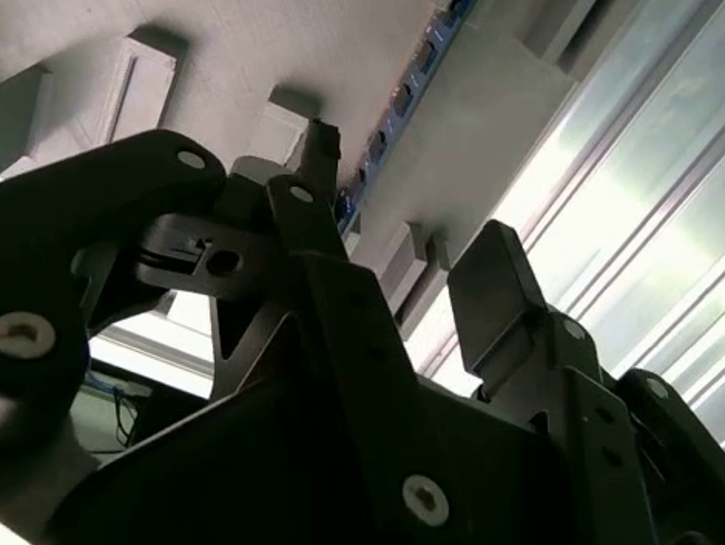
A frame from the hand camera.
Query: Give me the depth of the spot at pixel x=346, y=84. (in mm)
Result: 201 millimeters.
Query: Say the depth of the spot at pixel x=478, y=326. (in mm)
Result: 145 millimeters.
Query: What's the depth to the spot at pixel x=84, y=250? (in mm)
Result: 82 millimeters.
